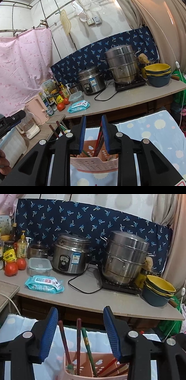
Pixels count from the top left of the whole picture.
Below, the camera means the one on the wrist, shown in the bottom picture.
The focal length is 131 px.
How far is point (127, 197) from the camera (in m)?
1.01
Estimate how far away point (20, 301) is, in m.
0.74
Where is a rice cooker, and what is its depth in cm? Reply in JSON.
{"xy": [70, 256], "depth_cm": 82.8}
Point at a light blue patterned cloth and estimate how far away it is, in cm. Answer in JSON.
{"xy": [20, 328], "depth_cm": 40.7}
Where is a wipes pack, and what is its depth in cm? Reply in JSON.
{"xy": [44, 284], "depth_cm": 64.7}
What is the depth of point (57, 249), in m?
0.84
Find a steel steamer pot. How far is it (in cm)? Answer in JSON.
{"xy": [124, 258], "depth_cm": 75.0}
